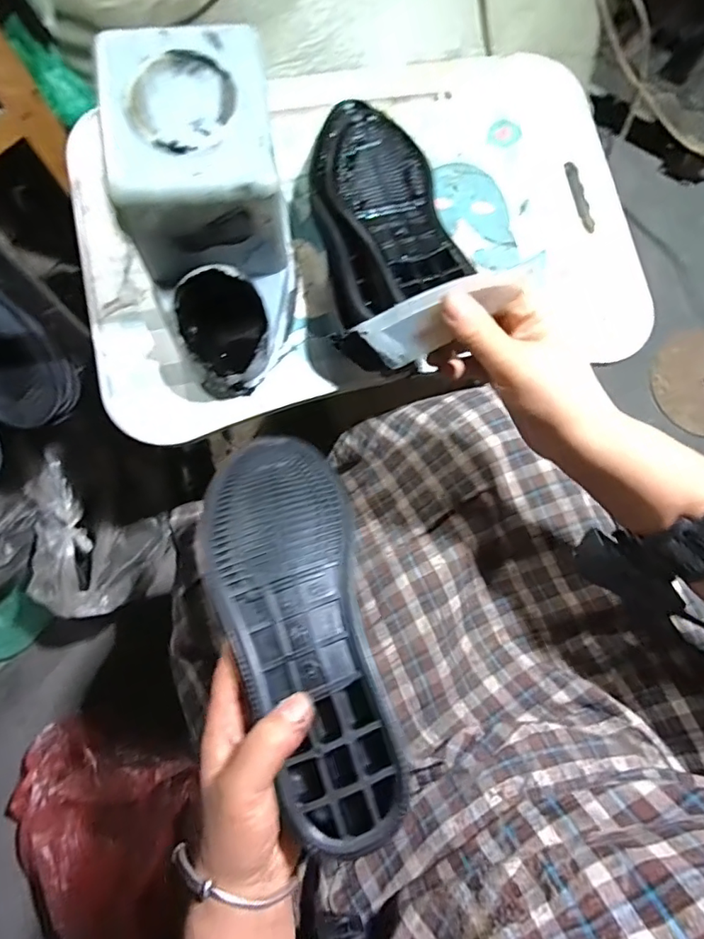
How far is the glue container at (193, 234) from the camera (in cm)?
46.7
